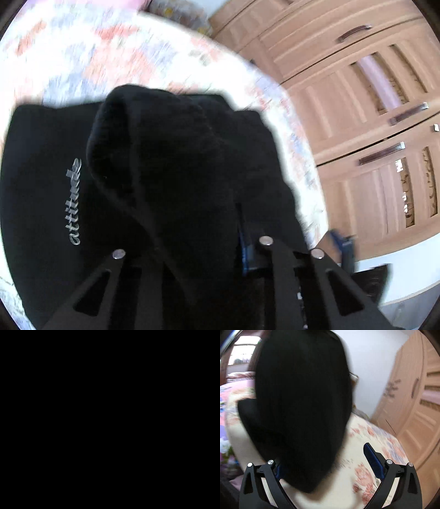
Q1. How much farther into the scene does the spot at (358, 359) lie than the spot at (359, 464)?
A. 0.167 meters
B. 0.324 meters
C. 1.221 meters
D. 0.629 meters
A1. C

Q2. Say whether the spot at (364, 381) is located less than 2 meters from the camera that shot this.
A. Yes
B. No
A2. A

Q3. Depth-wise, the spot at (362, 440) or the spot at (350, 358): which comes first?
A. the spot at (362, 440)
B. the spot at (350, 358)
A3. A

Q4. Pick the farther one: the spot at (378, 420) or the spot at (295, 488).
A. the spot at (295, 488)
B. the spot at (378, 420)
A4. B

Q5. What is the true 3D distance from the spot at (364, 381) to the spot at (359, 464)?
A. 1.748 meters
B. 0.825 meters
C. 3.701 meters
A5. A

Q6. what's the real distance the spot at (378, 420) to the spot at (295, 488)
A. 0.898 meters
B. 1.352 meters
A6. B

